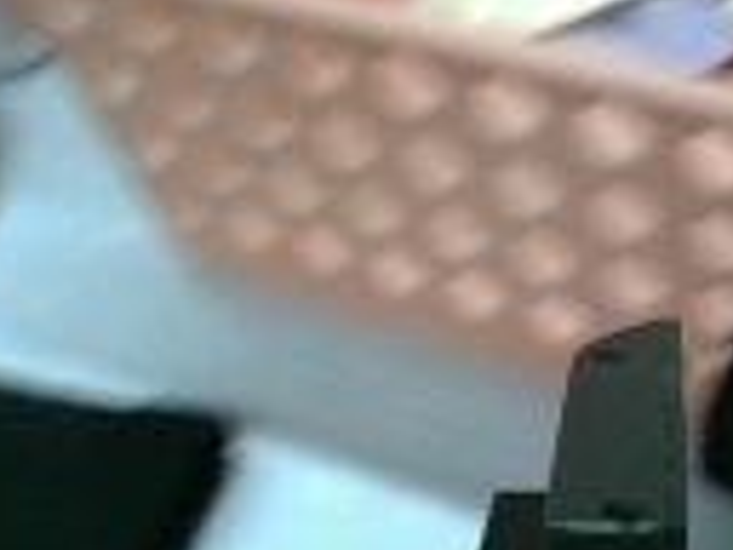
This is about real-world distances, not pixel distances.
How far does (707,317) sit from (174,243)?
0.11 m

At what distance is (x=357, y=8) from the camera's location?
16.6cm

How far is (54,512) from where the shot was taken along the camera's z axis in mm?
218

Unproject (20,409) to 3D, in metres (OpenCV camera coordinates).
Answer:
(-0.057, 0.024, 0.235)

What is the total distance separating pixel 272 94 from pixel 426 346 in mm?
59

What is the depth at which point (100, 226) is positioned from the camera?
0.27 metres

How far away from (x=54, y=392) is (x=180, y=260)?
0.122 ft

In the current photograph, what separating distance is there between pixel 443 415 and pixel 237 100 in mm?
63

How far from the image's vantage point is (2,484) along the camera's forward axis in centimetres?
22.4

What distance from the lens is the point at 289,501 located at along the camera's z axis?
217mm

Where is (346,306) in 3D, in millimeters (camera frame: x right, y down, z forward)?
(-2, 6, 233)

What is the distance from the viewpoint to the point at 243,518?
21.6 cm

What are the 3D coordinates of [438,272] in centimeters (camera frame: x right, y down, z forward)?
(1.2, 0.0, 20.6)

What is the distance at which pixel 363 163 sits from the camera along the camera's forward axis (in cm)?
19.3

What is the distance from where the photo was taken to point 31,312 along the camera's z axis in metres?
0.26

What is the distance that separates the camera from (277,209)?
0.717 feet
